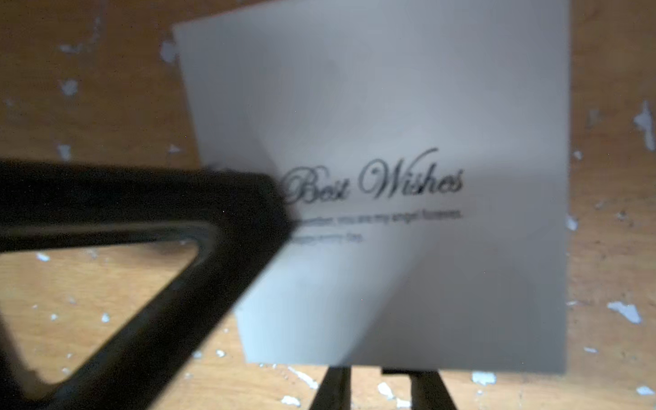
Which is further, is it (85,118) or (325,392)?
(85,118)

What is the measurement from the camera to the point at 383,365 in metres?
0.088

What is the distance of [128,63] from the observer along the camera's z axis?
11.9cm

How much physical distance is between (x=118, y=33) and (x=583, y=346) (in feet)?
0.614

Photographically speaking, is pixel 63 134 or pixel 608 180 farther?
pixel 63 134

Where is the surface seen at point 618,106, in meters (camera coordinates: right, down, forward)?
(0.079, -0.025, 0.071)

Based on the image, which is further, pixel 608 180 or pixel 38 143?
pixel 38 143

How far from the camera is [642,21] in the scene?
0.065m

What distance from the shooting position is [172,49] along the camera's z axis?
0.112 m

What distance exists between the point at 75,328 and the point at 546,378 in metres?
0.206

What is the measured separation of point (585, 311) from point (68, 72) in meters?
0.199

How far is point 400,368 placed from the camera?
88mm

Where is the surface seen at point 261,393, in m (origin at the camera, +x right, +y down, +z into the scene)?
(-0.027, 0.075, 0.139)

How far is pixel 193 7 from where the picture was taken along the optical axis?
10.5cm

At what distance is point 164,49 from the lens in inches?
4.43

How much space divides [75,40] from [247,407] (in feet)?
0.501

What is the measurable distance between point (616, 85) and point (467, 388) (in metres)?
0.102

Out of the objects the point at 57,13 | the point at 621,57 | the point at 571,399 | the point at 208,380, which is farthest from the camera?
the point at 208,380

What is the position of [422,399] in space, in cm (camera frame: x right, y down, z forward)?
(2.5, 4.7, 7.8)

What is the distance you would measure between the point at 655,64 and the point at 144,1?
156 mm

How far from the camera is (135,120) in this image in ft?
0.406

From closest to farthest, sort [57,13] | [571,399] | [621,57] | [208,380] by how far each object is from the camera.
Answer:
[621,57] < [571,399] < [57,13] < [208,380]

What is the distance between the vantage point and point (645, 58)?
67 mm
